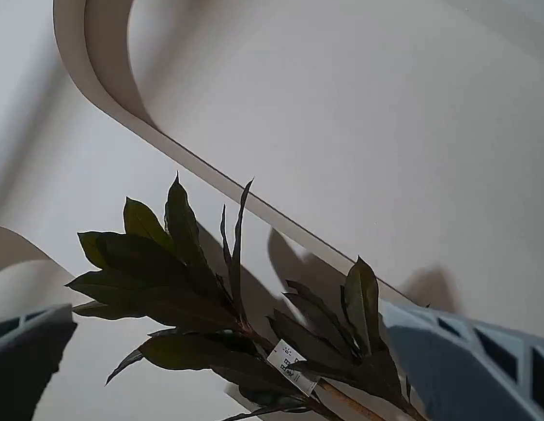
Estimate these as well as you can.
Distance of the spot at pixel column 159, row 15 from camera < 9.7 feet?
Yes.
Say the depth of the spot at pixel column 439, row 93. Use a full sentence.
The depth at the spot at pixel column 439, row 93 is 4.4 feet.
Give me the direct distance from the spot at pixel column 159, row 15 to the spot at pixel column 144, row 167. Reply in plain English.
Straight-line distance, the spot at pixel column 159, row 15 to the spot at pixel column 144, row 167: 1.8 feet.
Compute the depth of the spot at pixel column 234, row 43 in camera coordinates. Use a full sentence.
The distance from the camera to the spot at pixel column 234, row 43 comes out to 4.7 feet.
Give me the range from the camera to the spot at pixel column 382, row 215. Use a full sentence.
The depth of the spot at pixel column 382, row 215 is 4.6 feet.
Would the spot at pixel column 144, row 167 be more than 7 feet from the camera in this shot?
No.
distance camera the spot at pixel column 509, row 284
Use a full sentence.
The z-distance from the camera to the spot at pixel column 509, row 284 is 4.5 feet.
